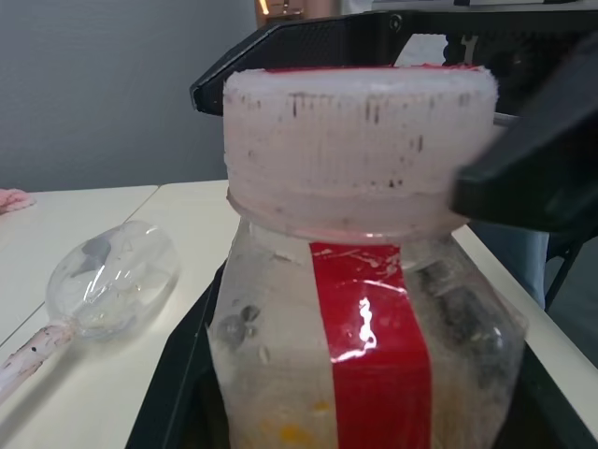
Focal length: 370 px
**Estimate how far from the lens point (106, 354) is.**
10.1 inches

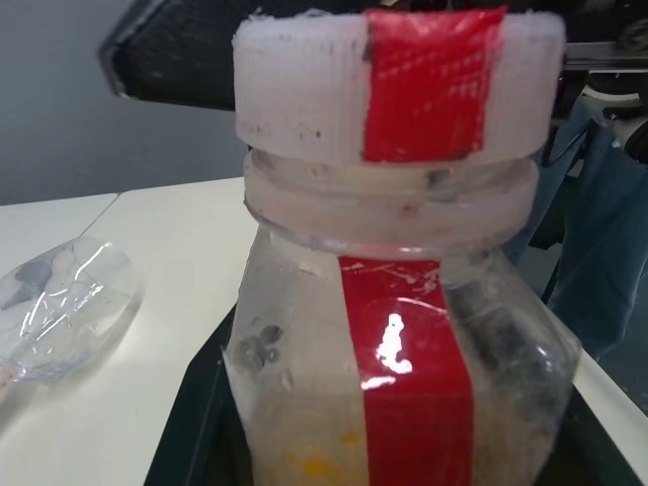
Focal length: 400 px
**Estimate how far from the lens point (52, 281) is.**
12.9 inches

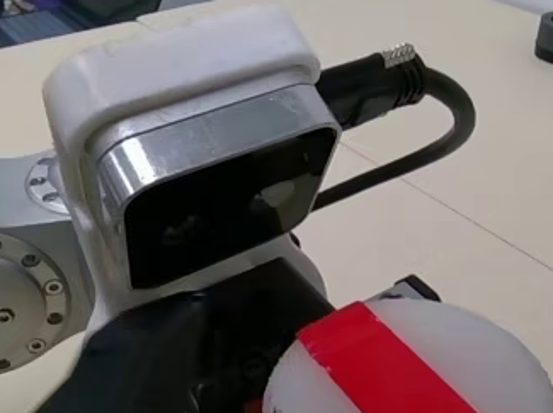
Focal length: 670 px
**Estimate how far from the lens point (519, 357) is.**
3.8 inches

